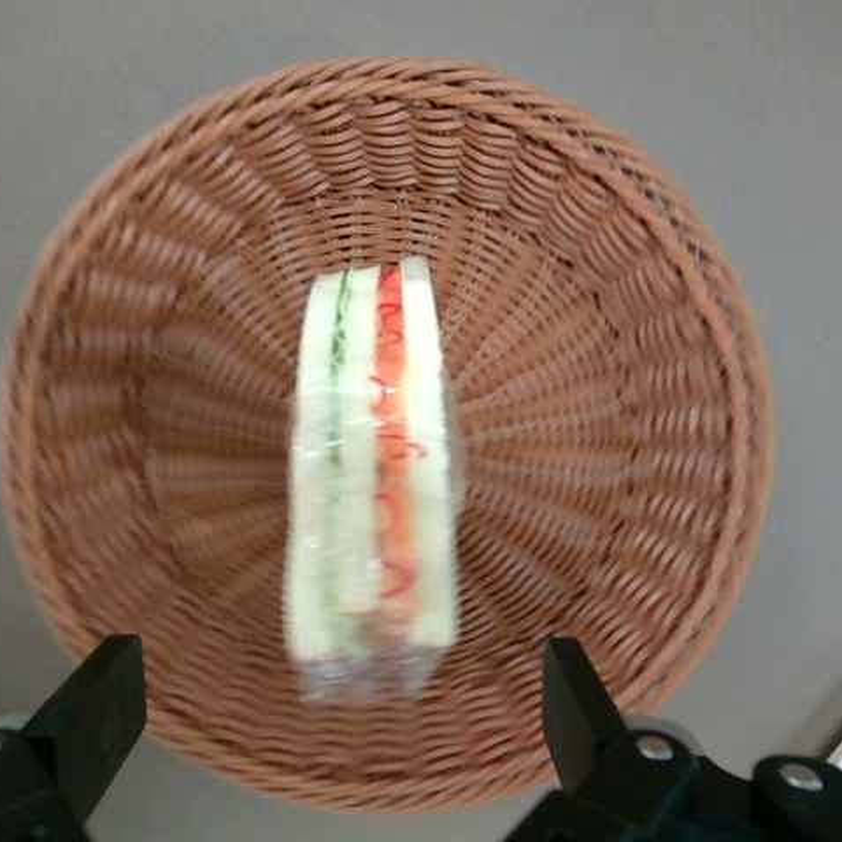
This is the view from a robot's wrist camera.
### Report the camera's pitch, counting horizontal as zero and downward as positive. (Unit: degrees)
81

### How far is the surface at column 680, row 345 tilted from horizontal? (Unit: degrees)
67

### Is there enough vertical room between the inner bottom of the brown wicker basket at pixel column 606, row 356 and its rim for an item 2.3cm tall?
yes

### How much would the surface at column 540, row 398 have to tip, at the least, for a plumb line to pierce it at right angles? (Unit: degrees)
7

